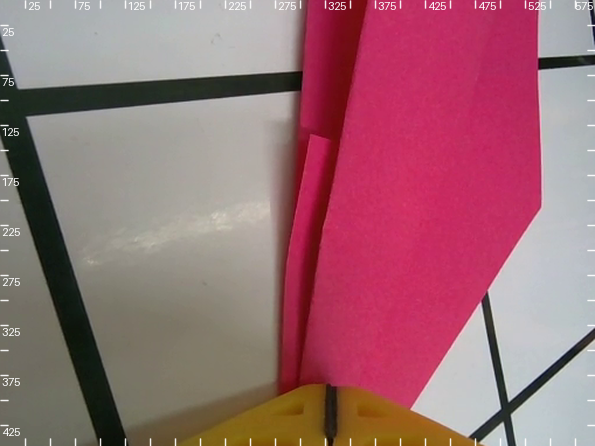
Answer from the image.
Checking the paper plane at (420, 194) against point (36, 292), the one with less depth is point (36, 292).
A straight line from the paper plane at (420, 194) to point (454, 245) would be two centimetres long.
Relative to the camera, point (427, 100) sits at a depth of eleven centimetres.
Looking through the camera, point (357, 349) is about ten centimetres away.
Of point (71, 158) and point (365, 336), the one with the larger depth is point (365, 336).
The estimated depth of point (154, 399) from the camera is eight centimetres.
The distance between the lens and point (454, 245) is twelve centimetres.
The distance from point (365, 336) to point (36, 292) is six centimetres.
